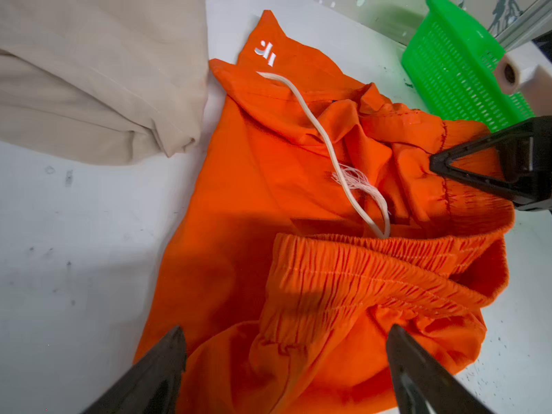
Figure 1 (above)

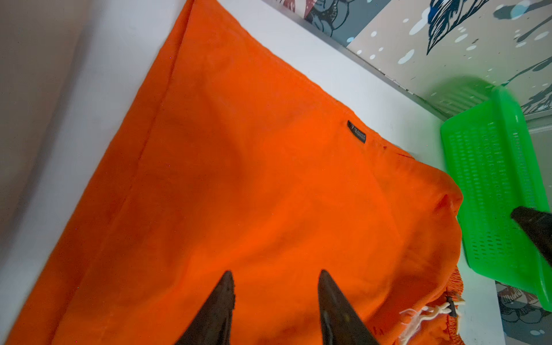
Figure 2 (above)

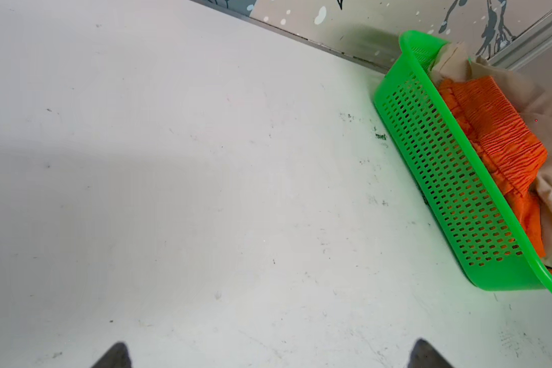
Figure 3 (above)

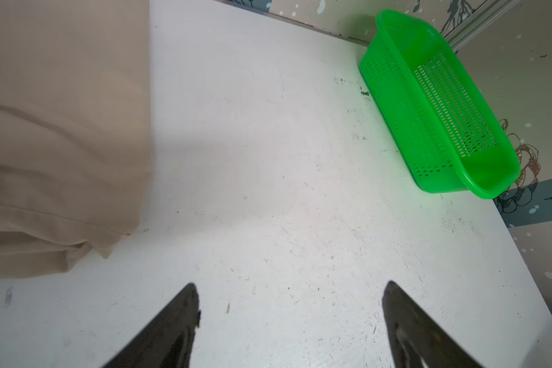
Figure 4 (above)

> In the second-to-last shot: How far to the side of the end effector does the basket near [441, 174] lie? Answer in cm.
23.1 cm right.
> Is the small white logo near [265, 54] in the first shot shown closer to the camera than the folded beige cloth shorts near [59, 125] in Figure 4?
No.
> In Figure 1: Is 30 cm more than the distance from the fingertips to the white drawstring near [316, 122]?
Yes.
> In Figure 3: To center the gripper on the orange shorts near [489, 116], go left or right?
Right.
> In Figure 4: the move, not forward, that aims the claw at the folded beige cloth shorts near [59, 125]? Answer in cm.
20.1 cm left, 2.8 cm up.
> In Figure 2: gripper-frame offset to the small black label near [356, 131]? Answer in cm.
11.2 cm right, 1.3 cm up, 18.8 cm forward.
